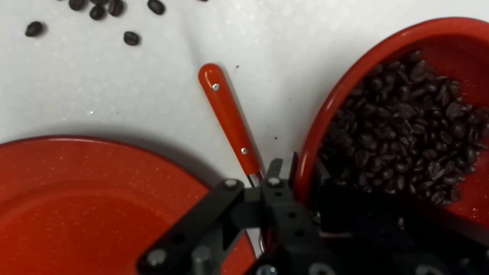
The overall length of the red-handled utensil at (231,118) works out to 8.6 centimetres.
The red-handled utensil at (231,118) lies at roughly 19.8 centimetres from the camera.
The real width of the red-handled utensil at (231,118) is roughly 1.6 centimetres.
